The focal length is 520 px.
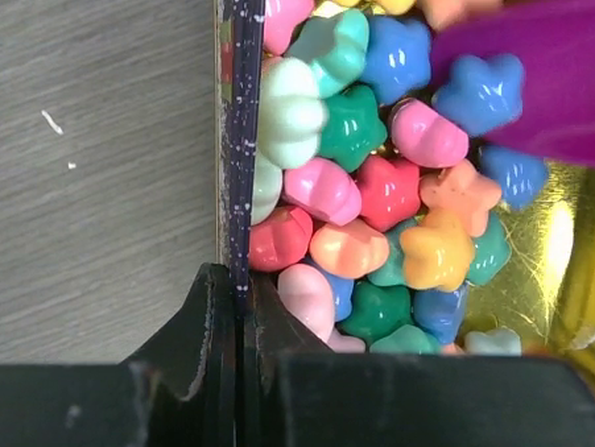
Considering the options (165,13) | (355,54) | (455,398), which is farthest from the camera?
(165,13)

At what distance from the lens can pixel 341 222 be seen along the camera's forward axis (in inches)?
6.49

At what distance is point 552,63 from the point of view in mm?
158

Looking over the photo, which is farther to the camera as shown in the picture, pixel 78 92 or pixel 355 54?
pixel 78 92

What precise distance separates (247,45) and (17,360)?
17.1 cm

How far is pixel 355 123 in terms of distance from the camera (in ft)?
0.522

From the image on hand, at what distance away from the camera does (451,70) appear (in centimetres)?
16.6

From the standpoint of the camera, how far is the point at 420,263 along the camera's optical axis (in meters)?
0.170

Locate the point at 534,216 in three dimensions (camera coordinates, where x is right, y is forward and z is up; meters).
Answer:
(0.093, 0.212, 0.003)

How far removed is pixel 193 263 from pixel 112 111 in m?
0.067

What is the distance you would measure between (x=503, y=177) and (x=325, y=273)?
7.2 centimetres

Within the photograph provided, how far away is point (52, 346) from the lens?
0.666ft

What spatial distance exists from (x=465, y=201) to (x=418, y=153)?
2.2cm

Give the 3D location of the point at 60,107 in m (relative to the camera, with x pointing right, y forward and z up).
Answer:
(-0.090, 0.188, 0.044)

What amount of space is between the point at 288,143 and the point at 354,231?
3.7 cm

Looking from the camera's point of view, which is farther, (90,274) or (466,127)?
(90,274)

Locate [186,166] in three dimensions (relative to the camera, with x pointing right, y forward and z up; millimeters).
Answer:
(-43, 198, 22)

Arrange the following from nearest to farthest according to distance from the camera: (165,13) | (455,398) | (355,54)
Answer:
(455,398)
(355,54)
(165,13)

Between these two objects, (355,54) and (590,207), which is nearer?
(355,54)

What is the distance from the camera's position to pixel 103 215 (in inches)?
7.77

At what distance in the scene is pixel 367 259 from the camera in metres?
0.166

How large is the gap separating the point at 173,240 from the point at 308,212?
0.064 meters

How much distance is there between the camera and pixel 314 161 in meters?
0.162
